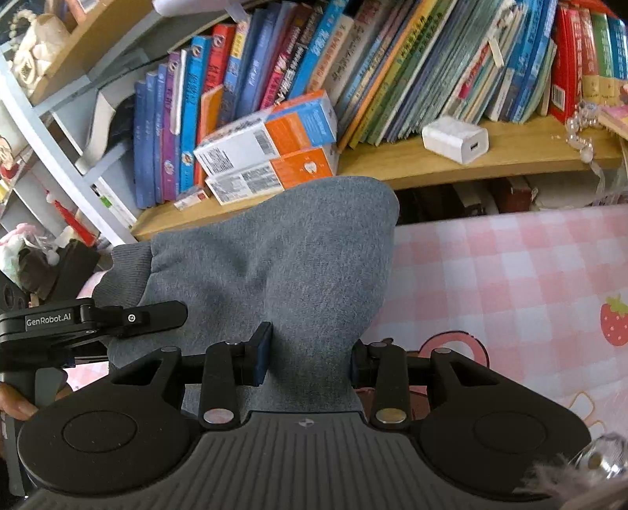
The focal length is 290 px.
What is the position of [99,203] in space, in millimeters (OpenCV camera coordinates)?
(-301, -89, 346)

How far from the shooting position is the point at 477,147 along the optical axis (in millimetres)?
211

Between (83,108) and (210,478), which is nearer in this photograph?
(210,478)

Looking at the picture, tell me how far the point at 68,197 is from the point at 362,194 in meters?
0.81

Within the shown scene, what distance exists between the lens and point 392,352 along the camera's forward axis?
89mm

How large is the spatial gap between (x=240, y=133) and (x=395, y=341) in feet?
0.73

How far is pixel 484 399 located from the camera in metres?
0.06

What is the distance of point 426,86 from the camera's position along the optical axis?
227mm

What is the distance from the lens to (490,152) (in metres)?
0.22

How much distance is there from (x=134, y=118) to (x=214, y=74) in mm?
149

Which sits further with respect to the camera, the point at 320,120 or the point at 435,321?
the point at 320,120

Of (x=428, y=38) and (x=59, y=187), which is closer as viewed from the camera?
(x=428, y=38)

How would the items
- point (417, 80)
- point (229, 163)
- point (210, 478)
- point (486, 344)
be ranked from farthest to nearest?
point (229, 163), point (417, 80), point (486, 344), point (210, 478)

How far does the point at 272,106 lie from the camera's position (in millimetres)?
271

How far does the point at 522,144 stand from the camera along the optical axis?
0.21 meters

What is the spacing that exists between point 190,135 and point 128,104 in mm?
104

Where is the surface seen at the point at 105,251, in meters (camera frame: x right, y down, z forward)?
(-0.437, -0.027, 0.536)

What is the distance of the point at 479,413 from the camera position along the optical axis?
0.05 metres

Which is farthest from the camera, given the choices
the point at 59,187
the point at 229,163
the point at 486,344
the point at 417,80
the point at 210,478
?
the point at 59,187

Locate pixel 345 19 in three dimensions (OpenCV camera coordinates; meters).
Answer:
(0.036, -0.222, 0.197)

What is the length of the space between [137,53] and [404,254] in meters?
0.57

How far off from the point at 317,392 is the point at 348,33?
0.29 meters

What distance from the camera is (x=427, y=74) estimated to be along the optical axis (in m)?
0.22
